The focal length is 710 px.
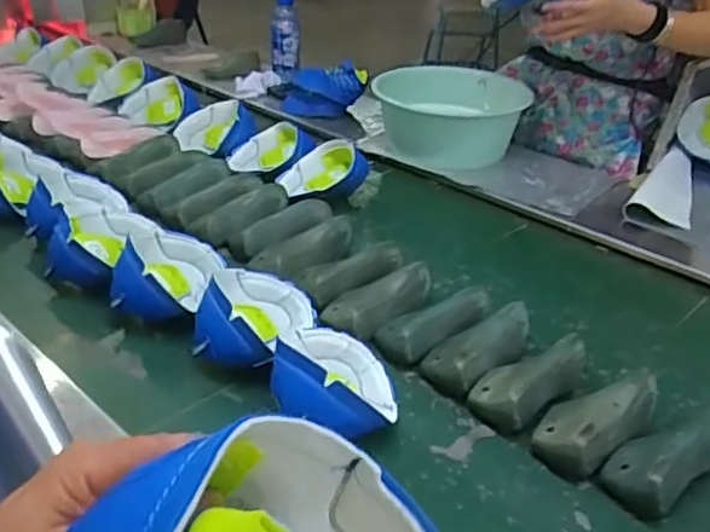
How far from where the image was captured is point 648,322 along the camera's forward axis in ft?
3.284

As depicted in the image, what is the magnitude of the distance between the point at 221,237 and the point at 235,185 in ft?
0.460

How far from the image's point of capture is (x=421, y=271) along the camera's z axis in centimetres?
100.3

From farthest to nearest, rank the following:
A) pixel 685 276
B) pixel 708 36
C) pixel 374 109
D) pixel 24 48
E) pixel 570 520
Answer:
pixel 24 48
pixel 374 109
pixel 708 36
pixel 685 276
pixel 570 520

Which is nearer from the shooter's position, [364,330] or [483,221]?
[364,330]

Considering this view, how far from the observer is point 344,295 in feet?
3.170

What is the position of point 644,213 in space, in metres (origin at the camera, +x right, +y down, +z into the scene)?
(0.504, -0.092, 1.243)

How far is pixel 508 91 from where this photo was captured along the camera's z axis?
4.964ft

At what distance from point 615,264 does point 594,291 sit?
11.9cm

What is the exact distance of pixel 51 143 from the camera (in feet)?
4.617

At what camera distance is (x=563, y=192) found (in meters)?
1.317

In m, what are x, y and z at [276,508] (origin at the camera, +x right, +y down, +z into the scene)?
(-0.033, 0.103, 0.302)

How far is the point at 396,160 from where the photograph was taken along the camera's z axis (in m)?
1.475

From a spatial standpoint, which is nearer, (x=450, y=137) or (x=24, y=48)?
(x=450, y=137)

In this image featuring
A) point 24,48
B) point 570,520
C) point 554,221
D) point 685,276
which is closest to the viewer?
point 570,520

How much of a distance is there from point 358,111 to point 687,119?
0.692 metres

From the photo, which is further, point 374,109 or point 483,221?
point 374,109

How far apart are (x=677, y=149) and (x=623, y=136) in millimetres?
106

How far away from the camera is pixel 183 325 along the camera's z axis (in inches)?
34.93

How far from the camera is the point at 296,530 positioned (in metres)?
0.309

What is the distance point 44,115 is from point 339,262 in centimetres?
77.2

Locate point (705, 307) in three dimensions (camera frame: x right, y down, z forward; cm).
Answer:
(51.3, 6.1, 104.3)

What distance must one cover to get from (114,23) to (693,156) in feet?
5.769
